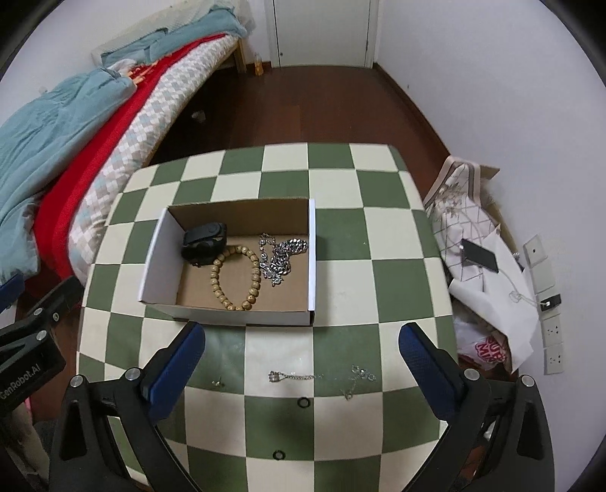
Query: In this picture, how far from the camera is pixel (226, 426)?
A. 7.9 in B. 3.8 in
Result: A. 7.9 in
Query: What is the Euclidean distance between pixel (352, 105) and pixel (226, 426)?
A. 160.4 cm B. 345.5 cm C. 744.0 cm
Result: A. 160.4 cm
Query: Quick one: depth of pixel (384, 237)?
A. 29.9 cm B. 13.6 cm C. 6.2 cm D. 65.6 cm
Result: A. 29.9 cm
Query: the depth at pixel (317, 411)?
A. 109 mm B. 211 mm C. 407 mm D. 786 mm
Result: B. 211 mm
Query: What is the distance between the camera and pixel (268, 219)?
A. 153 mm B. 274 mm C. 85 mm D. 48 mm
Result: B. 274 mm
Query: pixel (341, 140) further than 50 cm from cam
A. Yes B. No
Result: A. Yes
